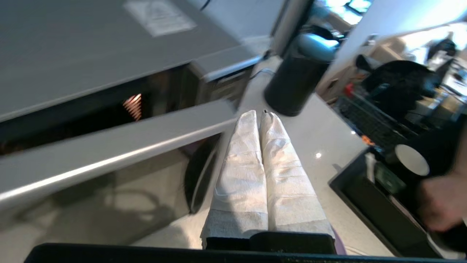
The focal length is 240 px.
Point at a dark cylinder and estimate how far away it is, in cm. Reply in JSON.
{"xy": [308, 58], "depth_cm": 58.8}
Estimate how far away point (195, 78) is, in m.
0.283
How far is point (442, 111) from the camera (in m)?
1.040
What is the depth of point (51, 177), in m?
0.162
